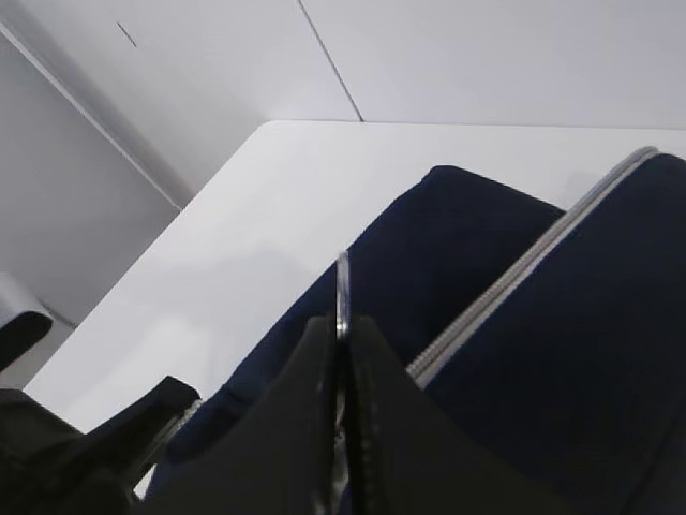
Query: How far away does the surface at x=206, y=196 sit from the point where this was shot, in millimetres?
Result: 786 millimetres
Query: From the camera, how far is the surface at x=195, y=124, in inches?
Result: 41.6 inches
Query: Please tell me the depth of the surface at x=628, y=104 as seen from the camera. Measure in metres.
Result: 0.477 metres
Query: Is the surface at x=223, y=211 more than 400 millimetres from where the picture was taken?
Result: yes
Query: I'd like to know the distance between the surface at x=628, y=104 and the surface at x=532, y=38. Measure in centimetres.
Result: 10.5 centimetres
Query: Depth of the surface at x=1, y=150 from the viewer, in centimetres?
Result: 115.5 centimetres
